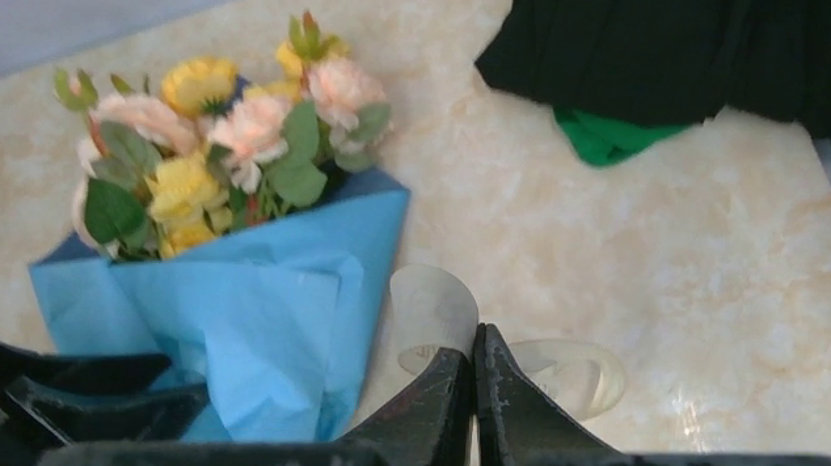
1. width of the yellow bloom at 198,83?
5.1 cm
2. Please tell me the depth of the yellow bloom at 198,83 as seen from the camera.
40.8 cm
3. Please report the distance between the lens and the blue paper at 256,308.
37.6 cm
